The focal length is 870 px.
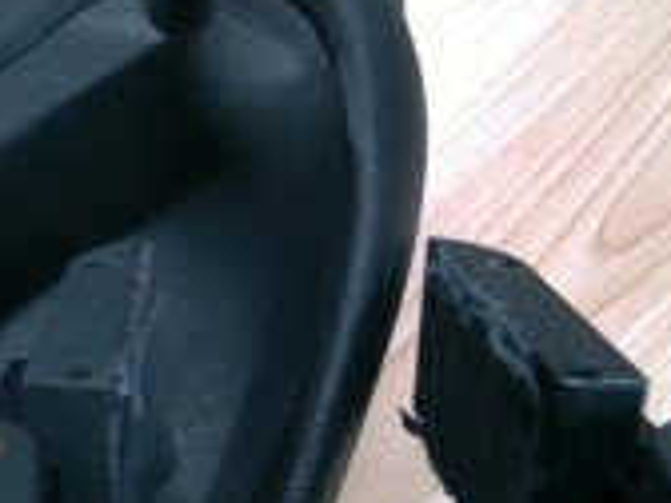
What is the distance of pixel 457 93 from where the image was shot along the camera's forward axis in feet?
0.62

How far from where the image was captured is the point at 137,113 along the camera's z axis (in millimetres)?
156

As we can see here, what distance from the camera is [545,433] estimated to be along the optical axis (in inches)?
3.08

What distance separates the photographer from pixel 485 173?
18.2 centimetres

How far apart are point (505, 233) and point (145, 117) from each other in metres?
0.07

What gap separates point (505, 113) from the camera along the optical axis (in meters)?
0.19

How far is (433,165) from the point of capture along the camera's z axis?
0.586 feet

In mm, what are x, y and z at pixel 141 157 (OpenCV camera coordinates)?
(-35, -17, 152)

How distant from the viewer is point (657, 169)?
19.8cm

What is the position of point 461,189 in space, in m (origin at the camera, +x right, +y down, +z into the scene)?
(0.024, -0.012, 0.179)

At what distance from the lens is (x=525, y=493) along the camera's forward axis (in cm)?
8.0

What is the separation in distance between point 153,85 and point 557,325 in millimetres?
98

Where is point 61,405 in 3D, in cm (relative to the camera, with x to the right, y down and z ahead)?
(-2.4, 1.3, 7.2)

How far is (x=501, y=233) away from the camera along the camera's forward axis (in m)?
0.18
